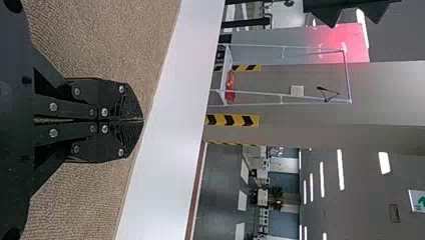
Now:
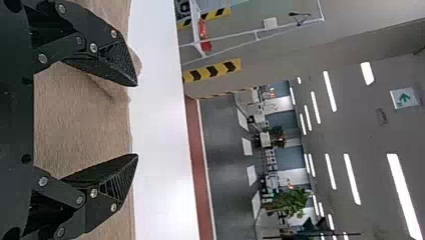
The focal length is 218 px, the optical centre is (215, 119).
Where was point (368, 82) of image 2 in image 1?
[383, 171]
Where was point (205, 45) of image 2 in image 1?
[230, 95]
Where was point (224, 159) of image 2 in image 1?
[215, 209]
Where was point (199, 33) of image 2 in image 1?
[227, 82]
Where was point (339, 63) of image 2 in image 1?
[358, 146]
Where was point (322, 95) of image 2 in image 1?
[331, 169]
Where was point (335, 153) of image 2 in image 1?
[333, 234]
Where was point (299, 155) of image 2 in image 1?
[293, 224]
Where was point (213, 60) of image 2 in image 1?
[232, 110]
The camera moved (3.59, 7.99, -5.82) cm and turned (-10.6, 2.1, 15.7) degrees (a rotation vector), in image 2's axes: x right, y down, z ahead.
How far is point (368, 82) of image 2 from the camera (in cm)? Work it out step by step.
In image 1: (383, 171)
Lens distortion: small
With the camera's turn undone = (383, 171) rotated by (10.6, -2.1, -15.7) degrees = (372, 85)
Disparity in x = 372 - 368 = 4 px, too small to triangulate
Depth ≈ 364.6 cm
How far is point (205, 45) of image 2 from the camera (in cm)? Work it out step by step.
In image 1: (230, 95)
Lens distortion: small
With the camera's turn undone = (230, 95) rotated by (10.6, -2.1, -15.7) degrees = (210, 51)
Disparity in y = 51 - 45 = 6 px, too small to triangulate
Depth ≈ 211.0 cm
